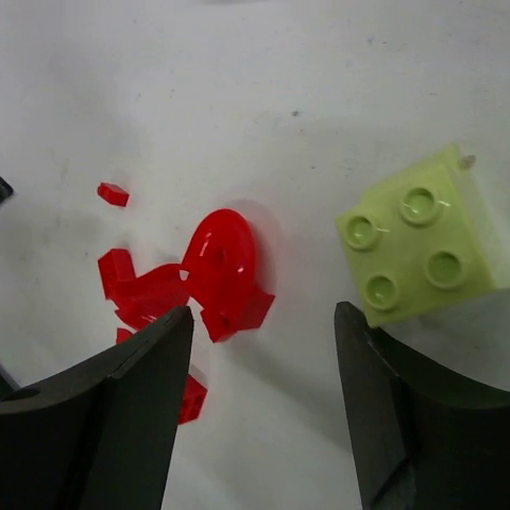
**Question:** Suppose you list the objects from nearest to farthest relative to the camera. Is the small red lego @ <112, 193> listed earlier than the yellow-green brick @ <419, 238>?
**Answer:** no

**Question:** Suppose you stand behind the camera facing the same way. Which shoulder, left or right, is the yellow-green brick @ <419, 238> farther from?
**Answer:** left

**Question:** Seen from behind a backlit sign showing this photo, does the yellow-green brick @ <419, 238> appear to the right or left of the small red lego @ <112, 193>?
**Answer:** left

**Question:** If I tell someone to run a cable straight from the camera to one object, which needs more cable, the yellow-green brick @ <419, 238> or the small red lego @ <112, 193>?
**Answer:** the small red lego

